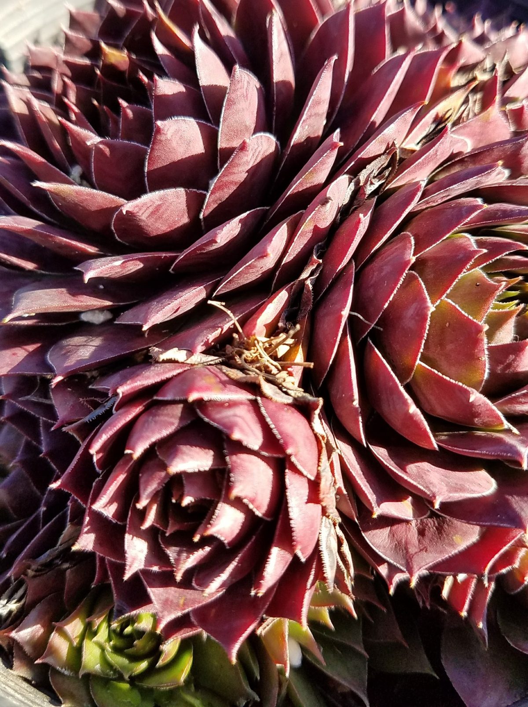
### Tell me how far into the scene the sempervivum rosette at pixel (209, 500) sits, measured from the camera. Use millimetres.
162 mm

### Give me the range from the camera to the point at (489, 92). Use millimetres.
194 mm

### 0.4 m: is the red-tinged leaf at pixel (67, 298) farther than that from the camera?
nope

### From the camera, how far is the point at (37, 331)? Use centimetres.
18.9 cm

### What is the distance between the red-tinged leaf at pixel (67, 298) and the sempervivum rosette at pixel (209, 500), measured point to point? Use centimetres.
5.5 cm

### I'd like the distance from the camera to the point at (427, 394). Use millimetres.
167 mm

